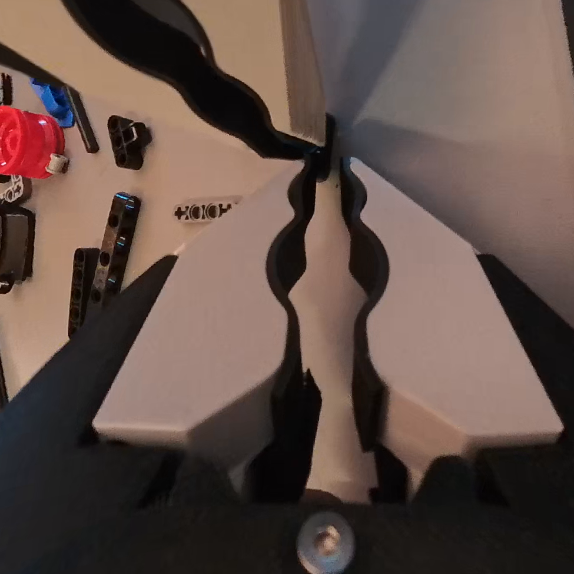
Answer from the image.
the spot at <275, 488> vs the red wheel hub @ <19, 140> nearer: The spot at <275, 488>
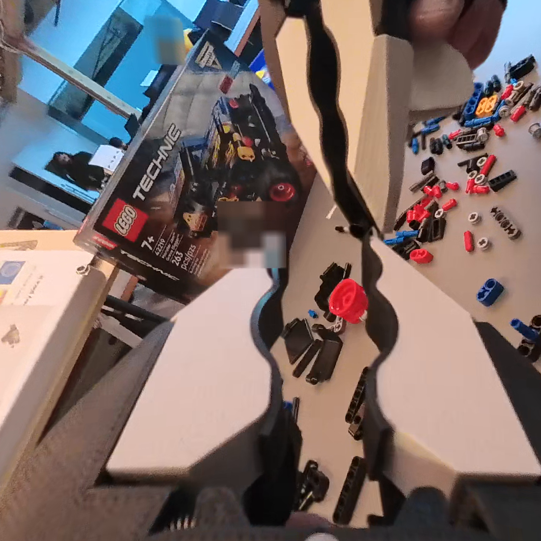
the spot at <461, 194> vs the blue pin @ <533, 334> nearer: The blue pin @ <533, 334>
